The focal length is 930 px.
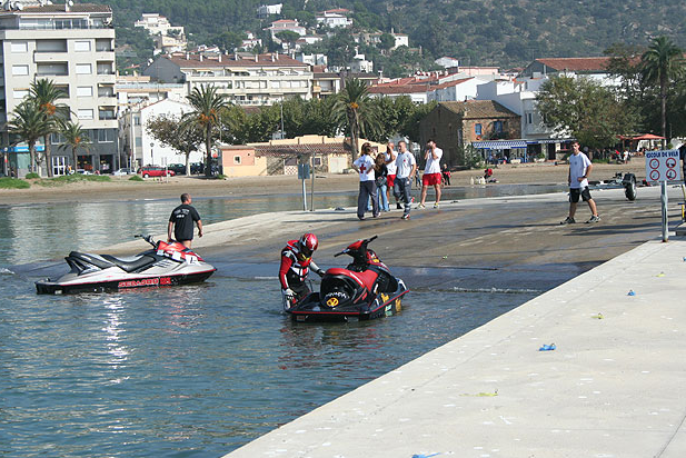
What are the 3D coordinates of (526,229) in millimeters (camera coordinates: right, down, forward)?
(4364, 13, 22107)

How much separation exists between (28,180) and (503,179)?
3999 cm

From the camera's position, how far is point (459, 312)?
44.7 feet

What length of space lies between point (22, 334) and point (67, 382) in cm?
345

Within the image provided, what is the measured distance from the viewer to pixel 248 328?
13375 millimetres

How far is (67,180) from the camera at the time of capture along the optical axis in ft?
257

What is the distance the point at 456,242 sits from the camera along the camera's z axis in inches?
819

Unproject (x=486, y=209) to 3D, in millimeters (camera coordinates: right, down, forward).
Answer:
(4264, -579, 27621)

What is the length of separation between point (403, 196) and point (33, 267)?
32.2 feet

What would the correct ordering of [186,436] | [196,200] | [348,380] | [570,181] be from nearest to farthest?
[186,436]
[348,380]
[570,181]
[196,200]

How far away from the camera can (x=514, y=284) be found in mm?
15605

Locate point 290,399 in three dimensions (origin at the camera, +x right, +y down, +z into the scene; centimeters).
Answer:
(-53, 173, 941)

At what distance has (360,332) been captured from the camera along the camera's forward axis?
12.6 m

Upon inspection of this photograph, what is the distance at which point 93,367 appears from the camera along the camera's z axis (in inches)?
444

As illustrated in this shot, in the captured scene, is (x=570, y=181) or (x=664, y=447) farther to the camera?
(x=570, y=181)

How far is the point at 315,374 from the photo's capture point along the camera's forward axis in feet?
34.3

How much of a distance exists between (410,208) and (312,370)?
58.6ft

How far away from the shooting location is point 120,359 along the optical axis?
11.6m

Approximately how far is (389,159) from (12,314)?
13.3 m

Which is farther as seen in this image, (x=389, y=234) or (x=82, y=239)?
(x=82, y=239)

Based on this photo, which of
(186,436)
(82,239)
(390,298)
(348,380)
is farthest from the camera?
(82,239)

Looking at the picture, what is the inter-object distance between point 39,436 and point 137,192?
210 feet

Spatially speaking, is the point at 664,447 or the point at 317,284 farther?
the point at 317,284
